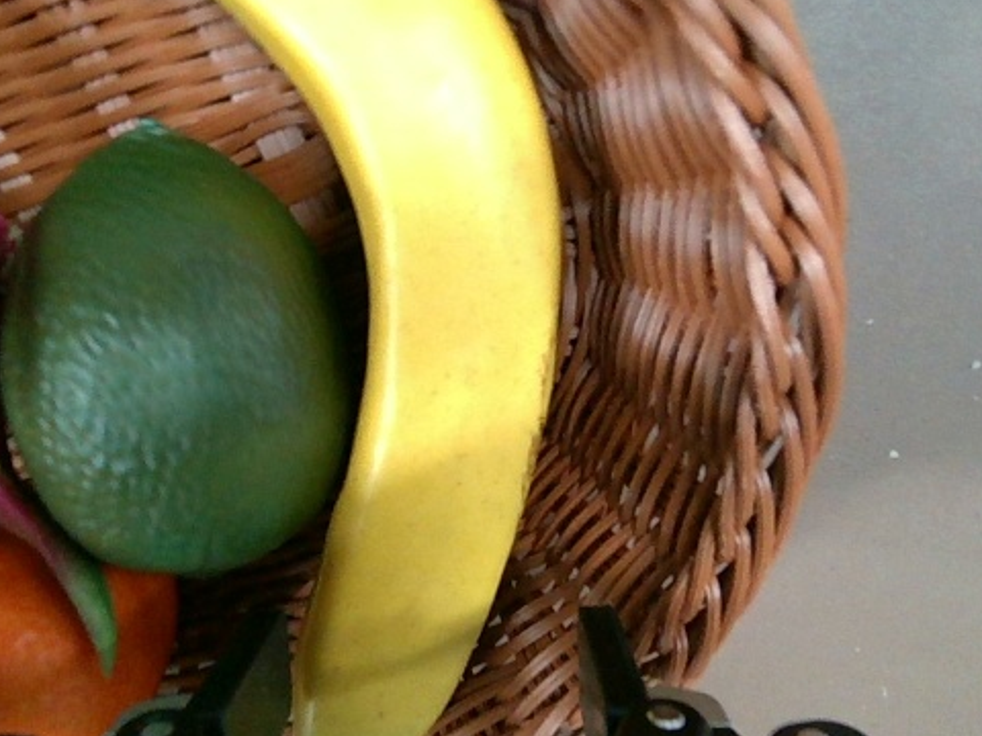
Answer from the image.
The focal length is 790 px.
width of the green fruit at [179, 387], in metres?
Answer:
0.059
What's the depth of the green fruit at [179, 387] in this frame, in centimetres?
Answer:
13.0
